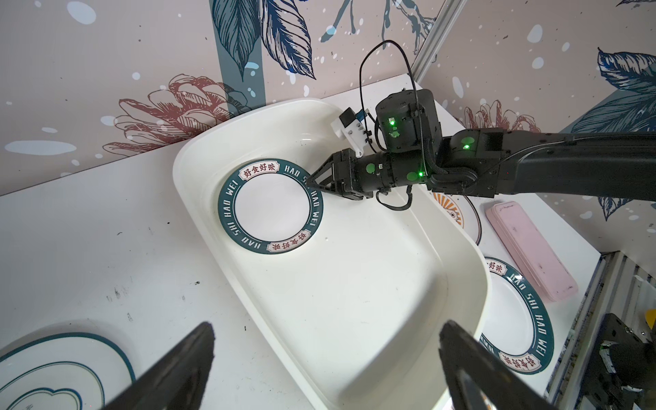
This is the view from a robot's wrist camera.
Q: Next, the distance between the surface at (392, 247) and the surface at (452, 285).
A: Estimated: 4.6 inches.
Q: distance camera the surface at (238, 40)
A: It's 16.0 inches away.
Q: I'm wondering how far the surface at (238, 40) is from the surface at (142, 127).
A: Around 8.7 inches.
Q: Is the surface at (135, 326) nearer the camera than the surface at (452, 285), or is it the reverse?
A: It looks like the surface at (135, 326) is nearer.
Q: Based on this photo, what's the distance between the surface at (135, 326) and the surface at (460, 185)?
A: I get 17.6 inches.
Q: Depth reading at the surface at (464, 97)?
A: The camera is 28.7 inches from the surface at (464, 97).
Q: Compared with the surface at (392, 247), is the surface at (460, 185) farther from the camera?
A: no
Q: how far away is the surface at (142, 127) from the camera in this shot
A: 16.0 inches from the camera.
